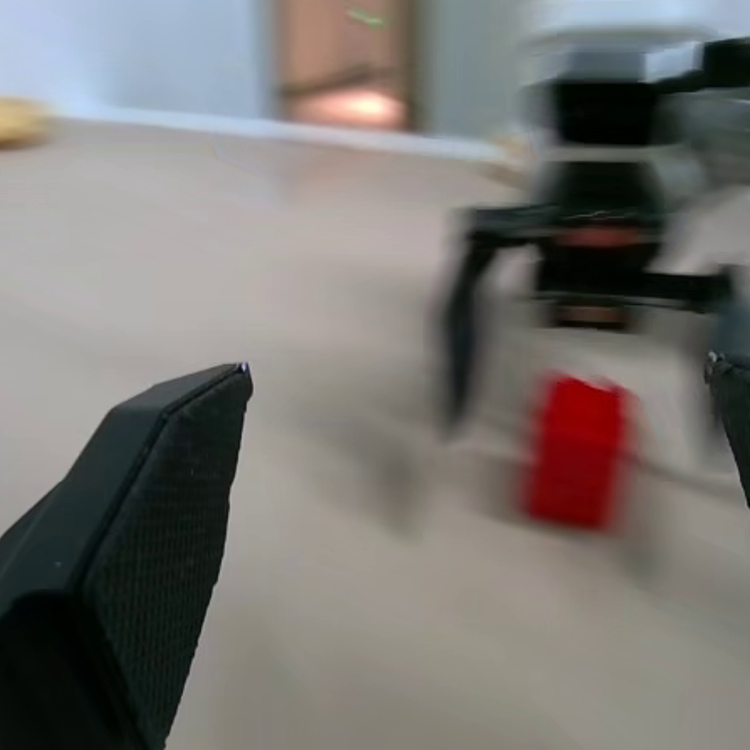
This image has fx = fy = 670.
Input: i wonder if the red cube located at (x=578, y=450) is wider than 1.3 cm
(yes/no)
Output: yes
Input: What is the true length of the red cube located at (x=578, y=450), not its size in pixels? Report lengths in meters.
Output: 0.048 m
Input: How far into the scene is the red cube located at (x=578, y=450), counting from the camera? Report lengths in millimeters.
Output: 206 mm
